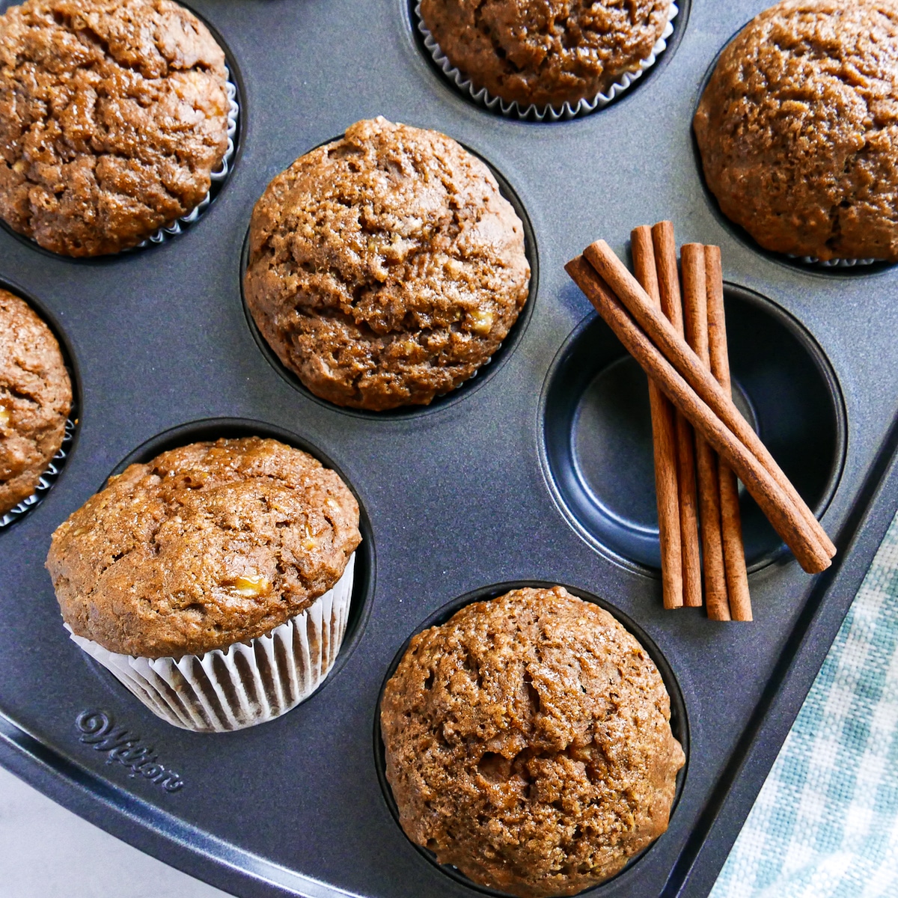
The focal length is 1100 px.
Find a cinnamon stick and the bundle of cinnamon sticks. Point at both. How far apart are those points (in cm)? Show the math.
Cinnamon stick: at (663, 441), depth ≈ 24.7 cm
Bundle of cinnamon sticks: at (702, 408), depth ≈ 24.0 cm
Offset in the image plane ≈ 1.0 cm
Depth offset = 24.7 - 24.0 = 0.7 cm
Total distance = √(offset in the image plane² + depth offset²) = √(1.0² + 0.7²) = 1.2 cm
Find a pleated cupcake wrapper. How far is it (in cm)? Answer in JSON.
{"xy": [238, 669], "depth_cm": 23.0}
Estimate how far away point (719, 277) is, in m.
0.244
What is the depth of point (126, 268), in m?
0.249
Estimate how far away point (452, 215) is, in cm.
23.5
